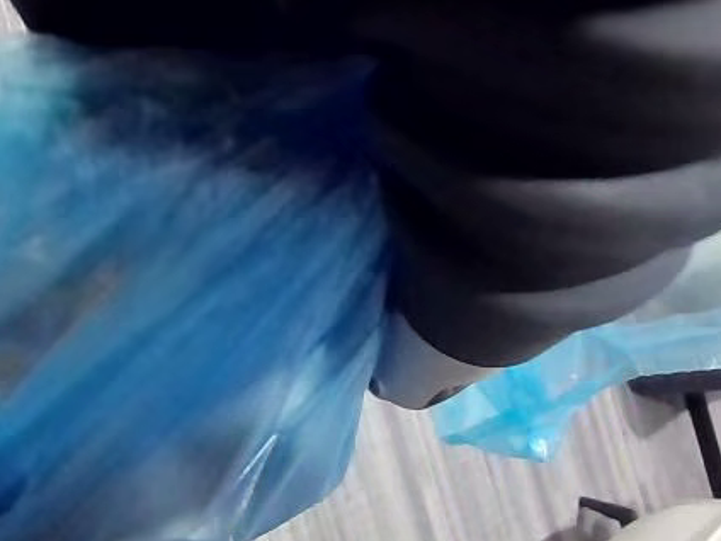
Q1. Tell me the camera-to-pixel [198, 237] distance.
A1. approximately 0.073 m

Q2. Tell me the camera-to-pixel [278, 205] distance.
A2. approximately 0.075 m

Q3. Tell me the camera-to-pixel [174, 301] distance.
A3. approximately 0.074 m

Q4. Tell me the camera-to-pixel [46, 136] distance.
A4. approximately 0.064 m

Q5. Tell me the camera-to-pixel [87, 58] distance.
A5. approximately 0.067 m

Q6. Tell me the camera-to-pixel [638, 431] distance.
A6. approximately 1.272 m

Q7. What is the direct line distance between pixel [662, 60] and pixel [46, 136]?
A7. approximately 0.067 m

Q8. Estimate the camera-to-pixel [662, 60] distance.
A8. approximately 0.046 m

